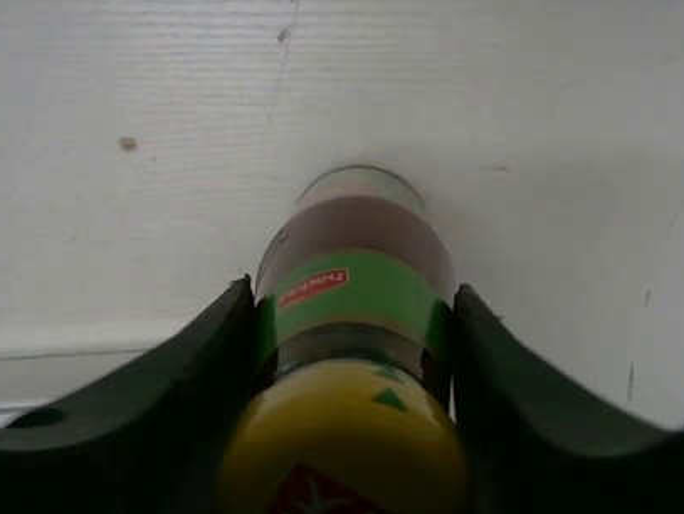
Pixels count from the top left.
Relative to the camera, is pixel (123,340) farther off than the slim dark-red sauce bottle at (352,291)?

yep

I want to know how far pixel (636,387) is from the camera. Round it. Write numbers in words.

twenty-eight centimetres

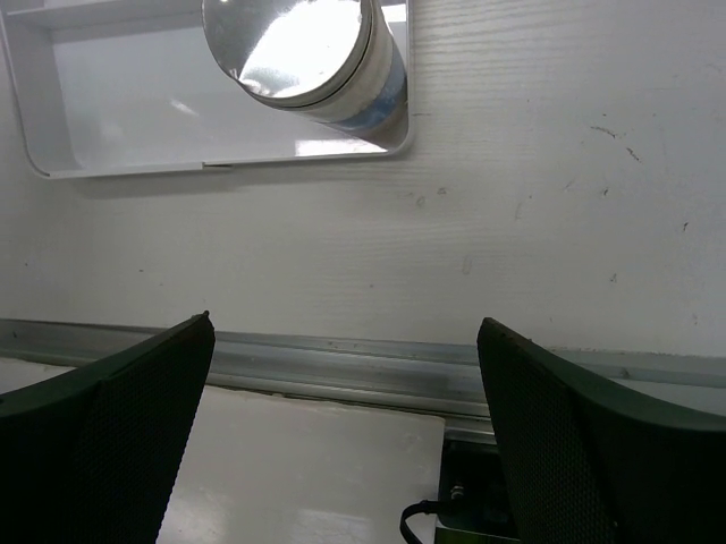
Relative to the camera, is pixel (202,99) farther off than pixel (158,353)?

yep

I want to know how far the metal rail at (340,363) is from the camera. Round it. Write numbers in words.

thirty-four centimetres

